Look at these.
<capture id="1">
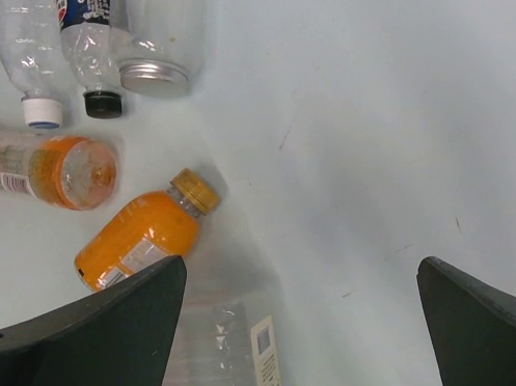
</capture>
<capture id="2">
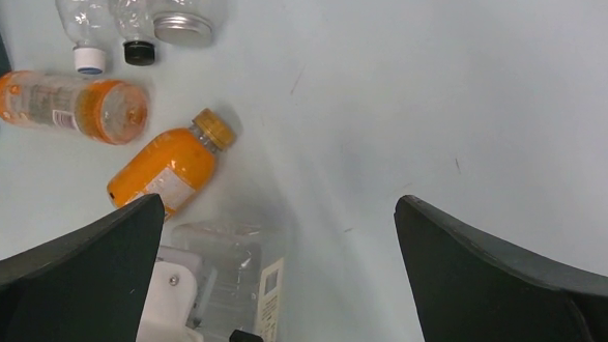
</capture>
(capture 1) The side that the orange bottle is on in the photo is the left.
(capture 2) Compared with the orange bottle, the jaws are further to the right in the image.
